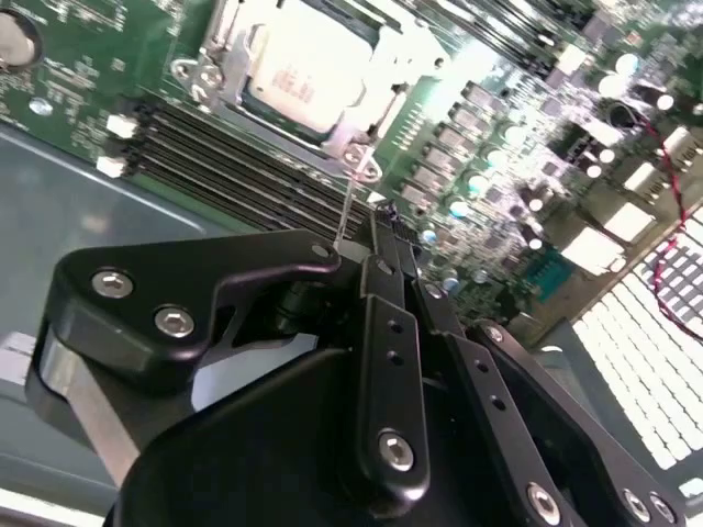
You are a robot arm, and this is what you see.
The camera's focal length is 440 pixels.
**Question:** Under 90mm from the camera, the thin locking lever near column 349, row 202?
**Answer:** no

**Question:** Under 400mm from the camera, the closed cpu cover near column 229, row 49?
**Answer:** yes

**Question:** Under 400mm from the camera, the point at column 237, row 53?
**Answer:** yes

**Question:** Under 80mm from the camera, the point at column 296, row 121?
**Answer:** no

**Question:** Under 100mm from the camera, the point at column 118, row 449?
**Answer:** yes

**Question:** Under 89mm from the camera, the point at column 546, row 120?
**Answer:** no

